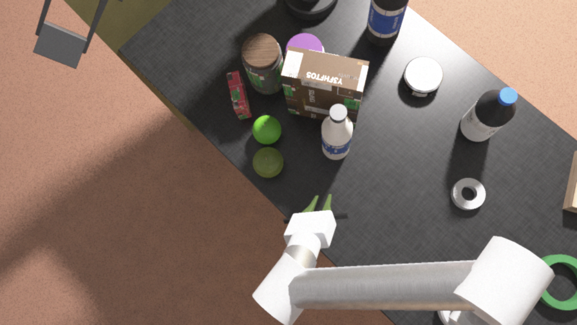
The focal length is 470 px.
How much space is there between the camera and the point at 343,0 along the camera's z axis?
1117 mm

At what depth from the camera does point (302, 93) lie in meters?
0.921

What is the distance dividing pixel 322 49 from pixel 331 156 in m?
0.225

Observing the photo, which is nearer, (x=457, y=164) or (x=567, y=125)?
(x=457, y=164)

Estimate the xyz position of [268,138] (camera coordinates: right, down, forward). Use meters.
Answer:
(-0.043, -0.052, 1.005)

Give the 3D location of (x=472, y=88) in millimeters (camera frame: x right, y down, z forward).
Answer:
(408, -163, 1044)

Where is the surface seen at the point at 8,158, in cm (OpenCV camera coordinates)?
(-108.0, -1.6, 181.7)

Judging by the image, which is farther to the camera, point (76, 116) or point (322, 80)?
point (76, 116)

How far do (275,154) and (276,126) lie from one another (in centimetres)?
6.3

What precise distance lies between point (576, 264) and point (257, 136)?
68.4 cm

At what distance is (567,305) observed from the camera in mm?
906

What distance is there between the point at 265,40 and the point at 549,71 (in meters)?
1.272

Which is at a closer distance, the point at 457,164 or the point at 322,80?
the point at 322,80

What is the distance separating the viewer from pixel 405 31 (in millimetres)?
1087

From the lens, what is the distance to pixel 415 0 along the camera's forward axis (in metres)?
1.833

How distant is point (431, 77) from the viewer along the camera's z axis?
1.020 meters

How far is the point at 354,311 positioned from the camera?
159.1 centimetres

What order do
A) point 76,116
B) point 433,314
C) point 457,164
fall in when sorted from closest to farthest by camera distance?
1. point 433,314
2. point 457,164
3. point 76,116

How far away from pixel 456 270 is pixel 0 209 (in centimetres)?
176.9

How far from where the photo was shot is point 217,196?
1718 mm

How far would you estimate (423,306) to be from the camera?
576mm

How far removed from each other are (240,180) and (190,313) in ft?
1.622

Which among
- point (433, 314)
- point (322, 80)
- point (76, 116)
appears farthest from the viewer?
point (76, 116)
